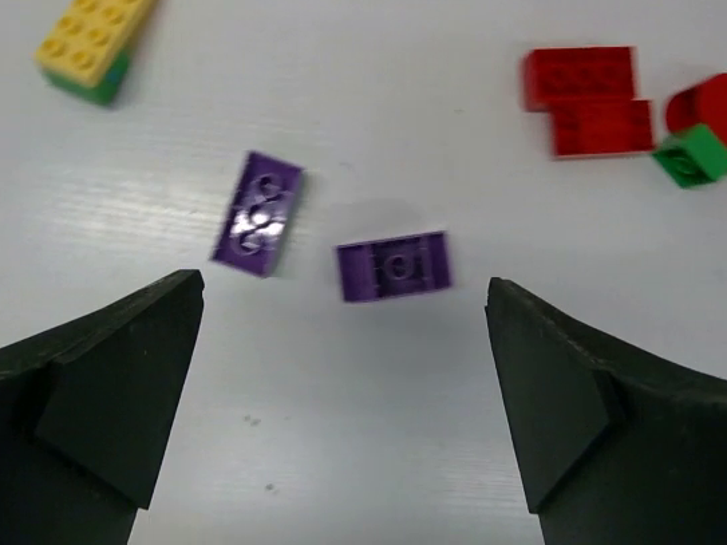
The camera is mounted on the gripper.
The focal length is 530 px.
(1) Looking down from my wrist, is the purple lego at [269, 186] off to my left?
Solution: Yep.
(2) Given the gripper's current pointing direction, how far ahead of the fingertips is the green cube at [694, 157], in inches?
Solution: About 5.7 inches.
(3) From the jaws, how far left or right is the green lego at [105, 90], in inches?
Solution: Left 5.5 inches.
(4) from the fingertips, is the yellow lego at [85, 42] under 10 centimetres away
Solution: Nope.
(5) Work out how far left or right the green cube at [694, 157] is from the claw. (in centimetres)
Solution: Right 19.8 centimetres.
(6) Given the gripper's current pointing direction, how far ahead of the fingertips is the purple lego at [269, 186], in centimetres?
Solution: About 11.5 centimetres.
